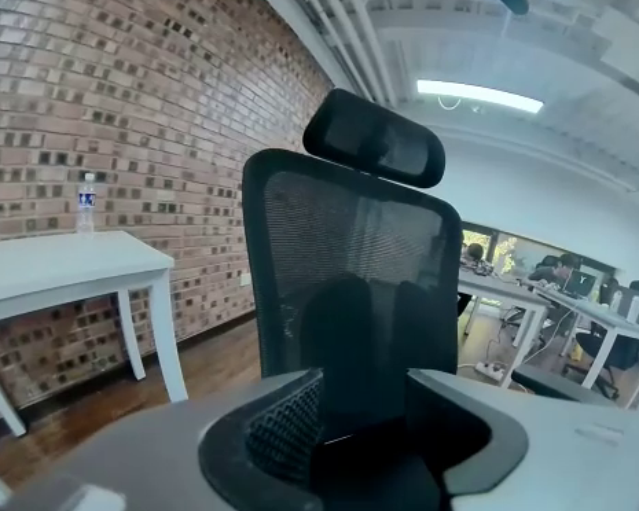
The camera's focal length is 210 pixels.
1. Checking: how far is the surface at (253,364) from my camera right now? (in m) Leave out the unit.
1.18
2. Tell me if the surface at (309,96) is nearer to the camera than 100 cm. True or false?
False
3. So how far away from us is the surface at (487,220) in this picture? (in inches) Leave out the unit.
98
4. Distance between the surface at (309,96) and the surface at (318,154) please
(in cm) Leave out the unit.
177
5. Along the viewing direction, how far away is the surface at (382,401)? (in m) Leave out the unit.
0.34
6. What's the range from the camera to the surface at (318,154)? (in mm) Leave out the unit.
414
